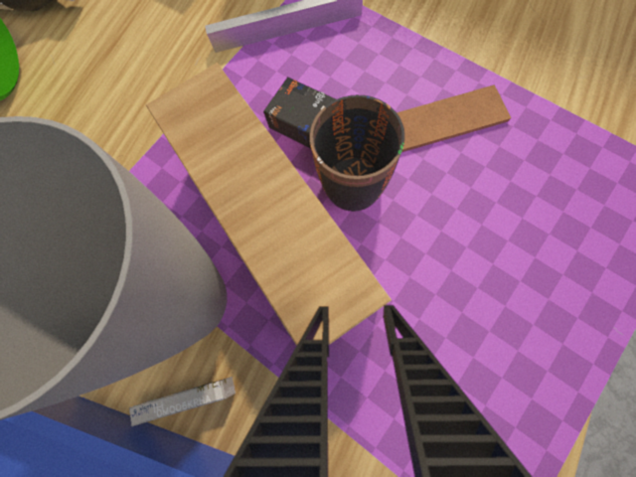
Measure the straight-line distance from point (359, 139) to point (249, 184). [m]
~0.092 m
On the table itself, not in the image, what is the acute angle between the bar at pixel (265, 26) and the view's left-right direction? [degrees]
~14°
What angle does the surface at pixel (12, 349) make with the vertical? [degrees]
~6°
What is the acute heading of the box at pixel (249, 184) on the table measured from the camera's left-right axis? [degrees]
~56°
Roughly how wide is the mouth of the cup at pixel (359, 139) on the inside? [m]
~0.049 m
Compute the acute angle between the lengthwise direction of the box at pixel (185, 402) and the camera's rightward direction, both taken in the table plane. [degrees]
~16°
